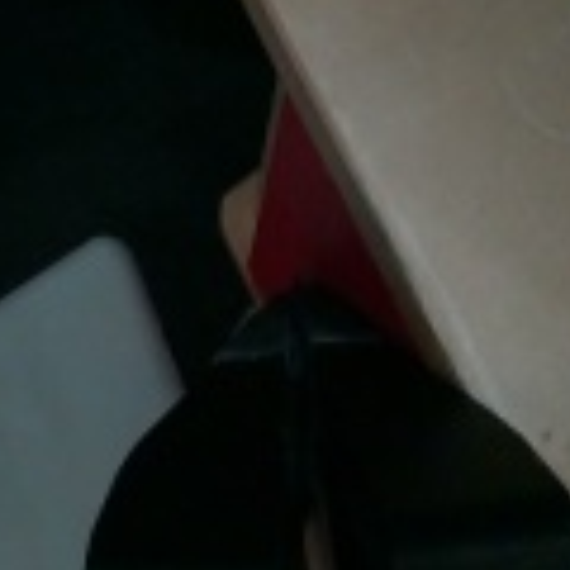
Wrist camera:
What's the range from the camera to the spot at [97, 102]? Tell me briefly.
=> 0.218m or so.
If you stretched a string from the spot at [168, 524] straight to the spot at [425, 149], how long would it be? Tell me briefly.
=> approx 0.051m
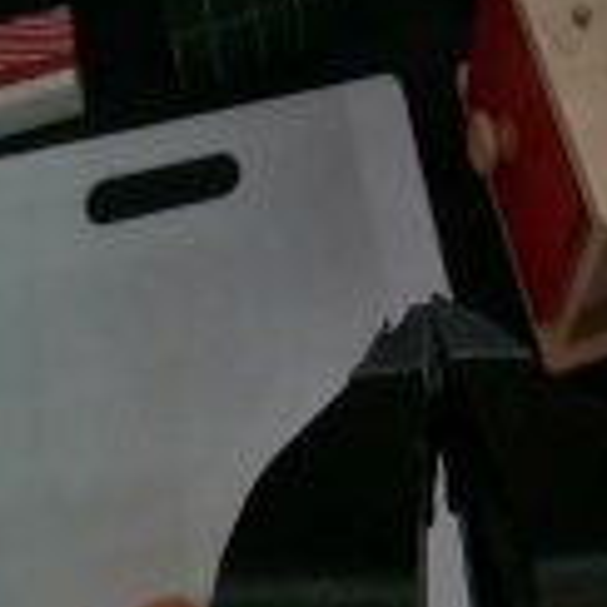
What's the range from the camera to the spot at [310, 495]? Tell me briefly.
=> 0.086m or so.
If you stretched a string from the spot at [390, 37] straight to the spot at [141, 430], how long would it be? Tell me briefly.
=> approx 0.226m
